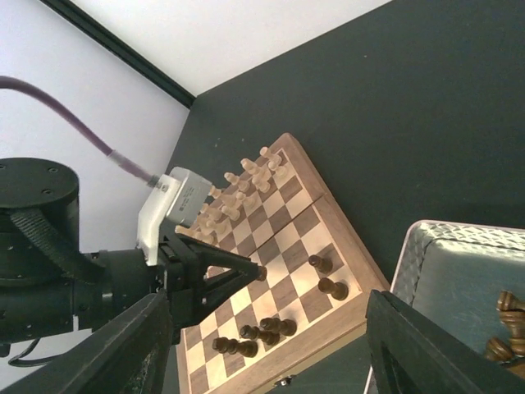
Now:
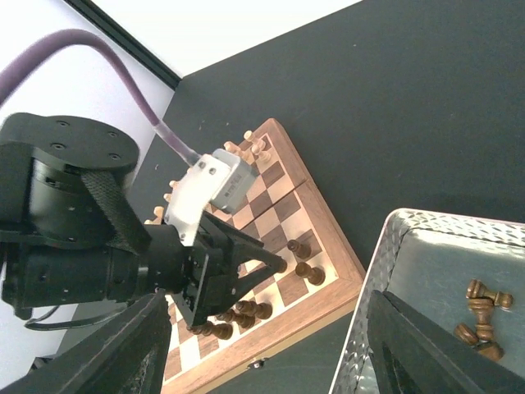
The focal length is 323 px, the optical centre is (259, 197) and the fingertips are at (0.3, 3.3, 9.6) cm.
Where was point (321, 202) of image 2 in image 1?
[341, 215]
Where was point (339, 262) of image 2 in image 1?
[361, 276]
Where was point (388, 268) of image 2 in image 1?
[413, 281]
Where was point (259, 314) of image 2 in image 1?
[284, 331]
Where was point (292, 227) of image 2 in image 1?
[312, 242]
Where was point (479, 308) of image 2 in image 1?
[512, 321]
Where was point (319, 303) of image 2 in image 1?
[344, 318]
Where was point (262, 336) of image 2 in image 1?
[287, 353]
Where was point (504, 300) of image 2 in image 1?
out of view
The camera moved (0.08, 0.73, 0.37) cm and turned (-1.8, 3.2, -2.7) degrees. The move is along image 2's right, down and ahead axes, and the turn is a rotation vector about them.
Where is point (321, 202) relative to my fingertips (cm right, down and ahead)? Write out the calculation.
In image 1: (341, 215)
Lens distortion: small
Corrected for the turn = (341, 215) rotated by (1.8, -3.2, 2.7) degrees = (321, 208)
Disparity in y = 208 − 202 = 6 px, too small to triangulate
Depth by eye ≈ 35.1 cm
Right of the camera ≈ 6.9 cm
Down from the camera ≈ 0.5 cm
Offset = (right, down, depth) − fingertips = (6.9, 0.5, 35.1) − (0.3, 3.3, 9.6) = (6.6, -2.8, 25.5) cm
If I closed now, would that point be between the fingertips? no
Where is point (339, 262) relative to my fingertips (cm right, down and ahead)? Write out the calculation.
In image 1: (361, 276)
Lens distortion: small
Corrected for the turn = (361, 276) rotated by (1.8, -3.2, 2.7) degrees = (337, 268)
Disparity in y = 268 − 262 = 6 px, too small to triangulate
Depth by eye ≈ 30.3 cm
Right of the camera = (x − centre x) × depth ÷ focal length = (339 − 259) × 30.3 ÷ 323 = 7.5 cm
Down from the camera = (y − centre y) × depth ÷ focal length = (262 − 197) × 30.3 ÷ 323 = 6.1 cm
Offset = (right, down, depth) − fingertips = (7.5, 6.1, 30.3) − (0.3, 3.3, 9.6) = (7.2, 2.8, 20.7) cm
If I closed now, would that point be between the fingertips? no
